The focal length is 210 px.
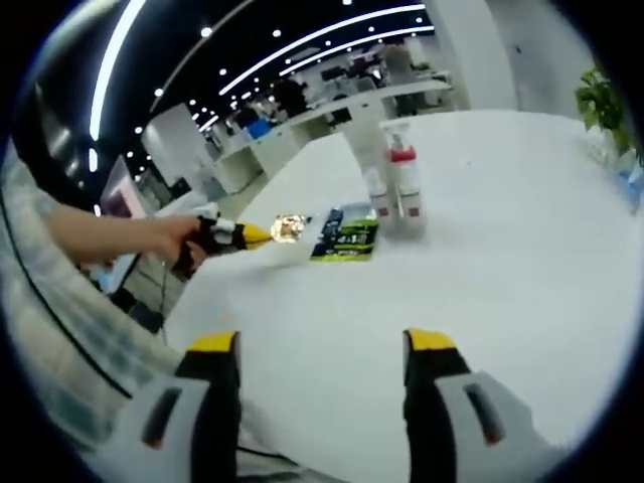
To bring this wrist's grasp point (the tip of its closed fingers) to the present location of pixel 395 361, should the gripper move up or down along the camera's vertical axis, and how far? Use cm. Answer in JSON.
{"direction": "down", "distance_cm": 8.5}

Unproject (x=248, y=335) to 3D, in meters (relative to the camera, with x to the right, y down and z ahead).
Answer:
(-0.122, 0.157, 0.307)

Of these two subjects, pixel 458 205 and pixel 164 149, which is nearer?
pixel 458 205

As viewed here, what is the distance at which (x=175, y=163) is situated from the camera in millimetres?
3348

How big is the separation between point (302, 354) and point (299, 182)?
0.553 m

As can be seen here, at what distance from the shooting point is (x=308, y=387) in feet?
0.694

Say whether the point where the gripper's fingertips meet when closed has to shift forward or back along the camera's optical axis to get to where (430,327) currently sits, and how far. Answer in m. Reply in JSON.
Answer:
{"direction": "forward", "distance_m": 0.090}

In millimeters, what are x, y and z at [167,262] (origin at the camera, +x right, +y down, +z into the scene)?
(-257, 37, 281)

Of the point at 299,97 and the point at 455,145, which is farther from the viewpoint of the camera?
the point at 299,97

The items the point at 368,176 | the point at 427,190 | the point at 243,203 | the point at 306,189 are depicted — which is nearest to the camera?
the point at 368,176

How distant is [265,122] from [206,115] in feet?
9.835

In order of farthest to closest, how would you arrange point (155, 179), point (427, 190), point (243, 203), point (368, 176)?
point (155, 179) → point (243, 203) → point (427, 190) → point (368, 176)

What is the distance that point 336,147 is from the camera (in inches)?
32.77

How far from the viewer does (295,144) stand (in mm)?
2519

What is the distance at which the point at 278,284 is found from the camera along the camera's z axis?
14.73 inches

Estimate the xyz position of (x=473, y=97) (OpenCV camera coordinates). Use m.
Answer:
(1.783, -1.689, 1.566)

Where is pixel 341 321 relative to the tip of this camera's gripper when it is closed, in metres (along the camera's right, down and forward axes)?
(0.015, 0.058, 0.150)

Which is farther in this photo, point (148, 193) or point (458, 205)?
point (148, 193)

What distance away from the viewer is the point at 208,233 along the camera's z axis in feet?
1.095

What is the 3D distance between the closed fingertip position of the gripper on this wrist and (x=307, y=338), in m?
0.169

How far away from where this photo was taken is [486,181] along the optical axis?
0.333m

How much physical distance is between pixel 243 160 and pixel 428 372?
4.005 metres

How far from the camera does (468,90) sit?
1.542 m

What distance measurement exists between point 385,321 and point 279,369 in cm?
15.8

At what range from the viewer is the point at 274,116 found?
368.7 cm

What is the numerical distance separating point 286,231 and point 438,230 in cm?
25.6

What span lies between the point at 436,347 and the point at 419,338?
11mm
